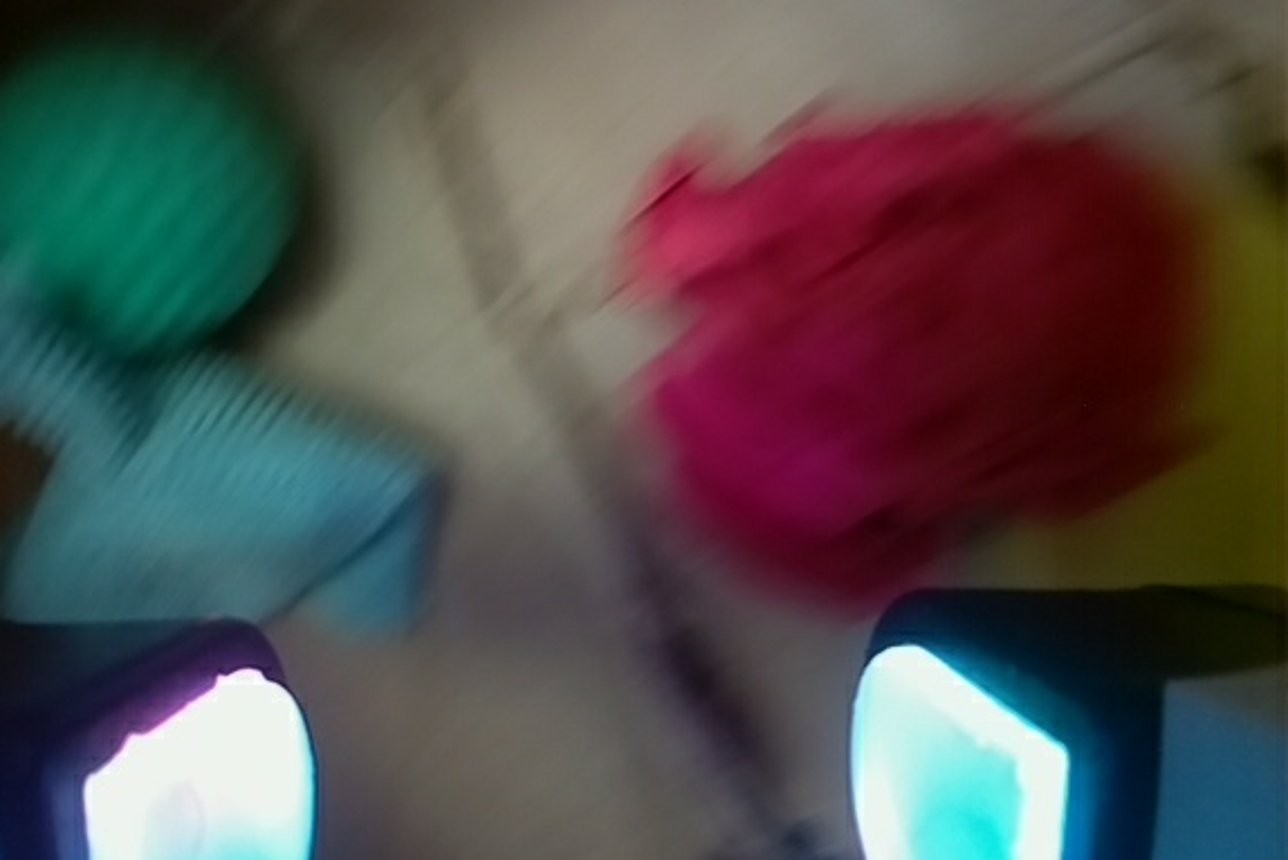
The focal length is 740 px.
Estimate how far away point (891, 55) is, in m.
0.104
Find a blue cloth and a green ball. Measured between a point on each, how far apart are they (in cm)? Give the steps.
Blue cloth: pixel (198, 501), depth: about 10.3 cm
Green ball: pixel (122, 189), depth: about 9.2 cm
Offset in the image plane: about 4.1 cm
Depth offset = 10.3 - 9.2 = 1.1 cm
Straight-line distance = sqrt(offset in the image plane^2 + depth offset^2) = sqrt(4.1^2 + 1.1^2) = 4.2 cm
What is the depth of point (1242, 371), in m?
0.095
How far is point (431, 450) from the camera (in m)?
0.123
